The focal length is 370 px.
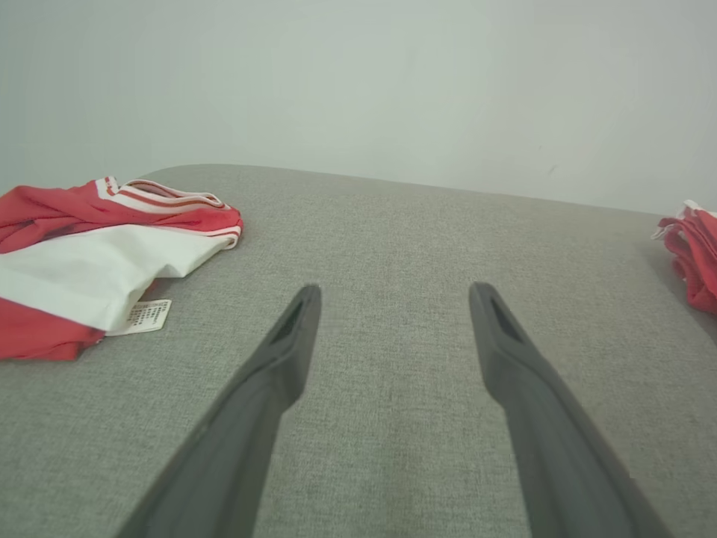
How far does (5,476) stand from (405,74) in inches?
23.60

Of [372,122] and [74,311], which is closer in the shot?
[74,311]

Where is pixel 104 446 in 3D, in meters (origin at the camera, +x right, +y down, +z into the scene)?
(-0.121, 0.084, 0.175)

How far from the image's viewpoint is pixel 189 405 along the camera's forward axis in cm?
19.0

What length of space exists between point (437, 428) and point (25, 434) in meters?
0.204

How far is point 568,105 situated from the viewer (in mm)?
542

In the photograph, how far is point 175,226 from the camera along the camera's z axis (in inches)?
11.62

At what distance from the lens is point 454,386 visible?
0.197m

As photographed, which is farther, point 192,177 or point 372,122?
point 372,122

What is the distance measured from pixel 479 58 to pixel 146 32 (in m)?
0.503

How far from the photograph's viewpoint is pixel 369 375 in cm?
20.3

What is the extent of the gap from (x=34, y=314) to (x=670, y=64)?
30.80 inches

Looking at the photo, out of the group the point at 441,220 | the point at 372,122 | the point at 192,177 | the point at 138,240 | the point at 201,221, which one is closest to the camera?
the point at 138,240

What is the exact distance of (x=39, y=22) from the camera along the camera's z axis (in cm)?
58.0

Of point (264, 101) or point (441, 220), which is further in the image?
point (264, 101)

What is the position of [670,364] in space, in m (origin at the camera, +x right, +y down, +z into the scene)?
(0.203, 0.062, 0.210)

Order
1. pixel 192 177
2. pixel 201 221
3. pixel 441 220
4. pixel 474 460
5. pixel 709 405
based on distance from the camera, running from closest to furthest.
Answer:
1. pixel 474 460
2. pixel 709 405
3. pixel 201 221
4. pixel 441 220
5. pixel 192 177

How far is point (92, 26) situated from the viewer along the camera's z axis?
577 mm

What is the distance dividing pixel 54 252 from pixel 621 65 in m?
0.704

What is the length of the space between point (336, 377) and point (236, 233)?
5.99 inches

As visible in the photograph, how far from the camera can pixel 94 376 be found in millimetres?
204

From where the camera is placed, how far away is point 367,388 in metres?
0.197

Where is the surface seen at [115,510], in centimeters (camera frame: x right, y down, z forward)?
(-10.5, 10.4, 15.5)
